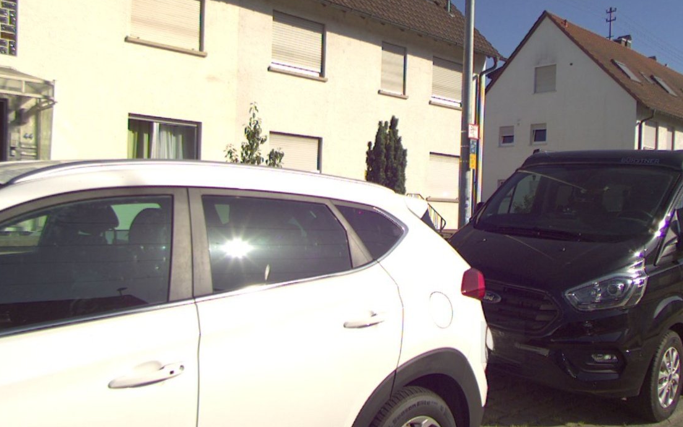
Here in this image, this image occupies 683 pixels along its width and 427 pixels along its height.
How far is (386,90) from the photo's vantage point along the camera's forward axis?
1629cm

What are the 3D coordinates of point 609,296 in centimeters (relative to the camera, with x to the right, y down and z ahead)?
(188, 56, 437)

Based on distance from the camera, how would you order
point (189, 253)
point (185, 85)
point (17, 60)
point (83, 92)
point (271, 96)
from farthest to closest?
point (271, 96) > point (185, 85) > point (83, 92) > point (17, 60) > point (189, 253)

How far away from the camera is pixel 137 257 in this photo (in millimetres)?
2013

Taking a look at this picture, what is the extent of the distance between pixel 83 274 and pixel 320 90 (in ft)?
41.1

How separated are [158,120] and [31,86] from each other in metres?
2.43

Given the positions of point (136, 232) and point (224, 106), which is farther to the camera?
point (224, 106)

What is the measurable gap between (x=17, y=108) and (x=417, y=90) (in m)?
10.3

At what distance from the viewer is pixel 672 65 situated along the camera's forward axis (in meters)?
39.0

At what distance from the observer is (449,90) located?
18.3m

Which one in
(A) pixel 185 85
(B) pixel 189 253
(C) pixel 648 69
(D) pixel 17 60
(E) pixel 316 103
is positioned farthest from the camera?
(C) pixel 648 69

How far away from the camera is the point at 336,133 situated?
15.3 m

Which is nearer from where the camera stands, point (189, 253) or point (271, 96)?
point (189, 253)

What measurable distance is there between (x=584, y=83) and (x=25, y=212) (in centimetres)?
3022

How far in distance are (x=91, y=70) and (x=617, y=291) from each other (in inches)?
392

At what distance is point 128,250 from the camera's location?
2.10 m

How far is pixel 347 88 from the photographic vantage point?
1545 cm

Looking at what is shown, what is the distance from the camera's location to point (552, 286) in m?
4.38

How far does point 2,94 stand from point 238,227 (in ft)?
31.8

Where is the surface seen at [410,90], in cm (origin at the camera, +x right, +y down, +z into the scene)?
(190, -327, 1701)

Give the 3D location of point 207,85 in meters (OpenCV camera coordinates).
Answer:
(-2.81, -2.58, 12.80)

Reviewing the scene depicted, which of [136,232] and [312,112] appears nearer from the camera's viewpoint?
[136,232]

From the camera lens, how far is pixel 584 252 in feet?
14.9
